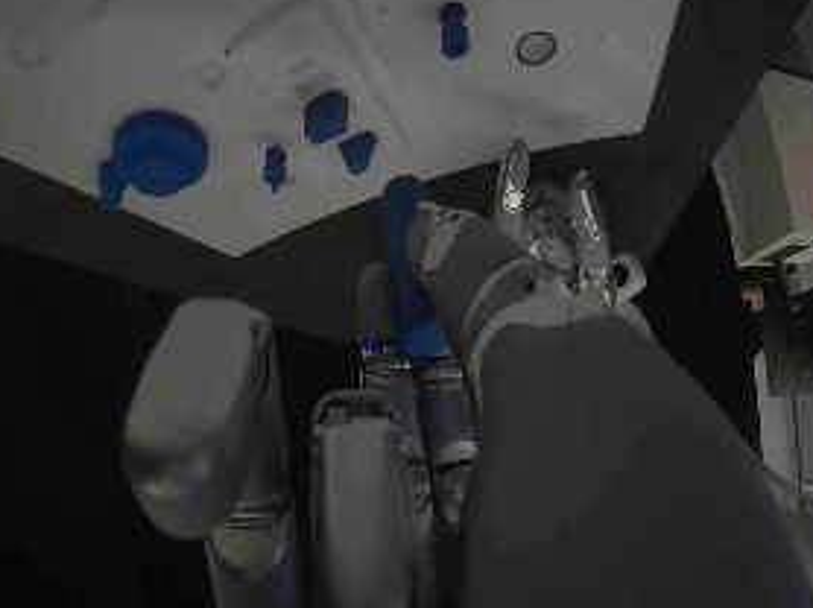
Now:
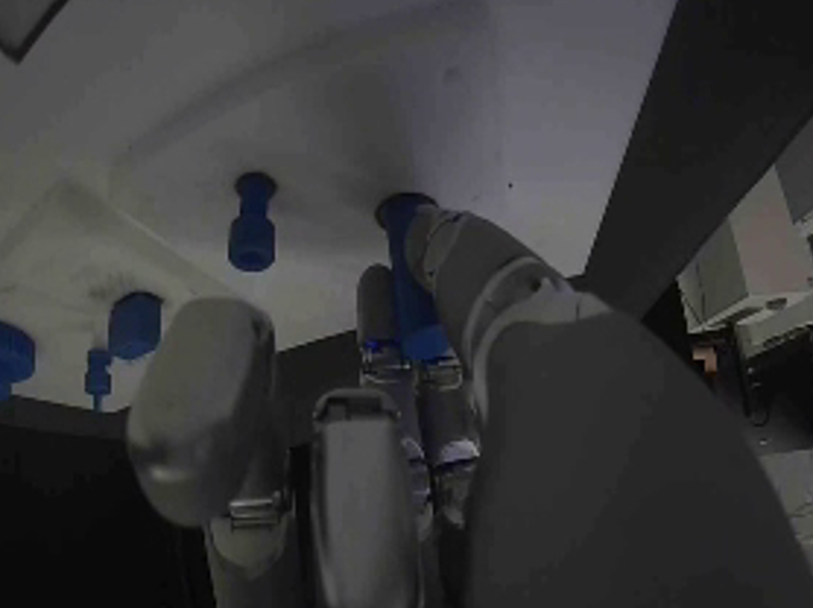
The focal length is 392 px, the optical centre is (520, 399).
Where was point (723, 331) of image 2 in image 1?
[770, 269]
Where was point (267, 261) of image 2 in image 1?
[464, 49]
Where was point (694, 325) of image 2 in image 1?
[741, 258]
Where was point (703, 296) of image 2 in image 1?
[750, 226]
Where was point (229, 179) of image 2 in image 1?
[438, 5]
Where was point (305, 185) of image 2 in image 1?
[482, 16]
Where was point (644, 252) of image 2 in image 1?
[691, 117]
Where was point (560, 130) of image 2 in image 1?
[634, 1]
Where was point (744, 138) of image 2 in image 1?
[756, 19]
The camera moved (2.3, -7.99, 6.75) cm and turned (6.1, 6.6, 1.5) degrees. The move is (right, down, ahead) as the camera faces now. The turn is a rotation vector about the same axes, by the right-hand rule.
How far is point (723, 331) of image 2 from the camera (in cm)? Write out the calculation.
Match in image 1: (770, 269)
Lens distortion: too large to triangulate
Depth by eye ≈ 151.6 cm
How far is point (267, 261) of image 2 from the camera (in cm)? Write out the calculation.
Match in image 1: (464, 49)
Lens distortion: too large to triangulate
Depth by eye ≈ 9.2 cm
